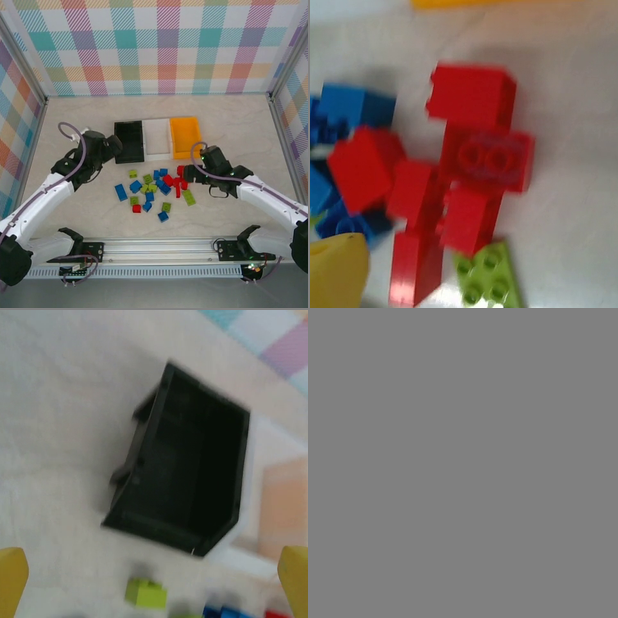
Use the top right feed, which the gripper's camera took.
| L/R of the red legos at x=481, y=93 w.r.t. gripper | Left. |
| TCP to the red legos at x=481, y=93 along tool axis | 9.0cm. |
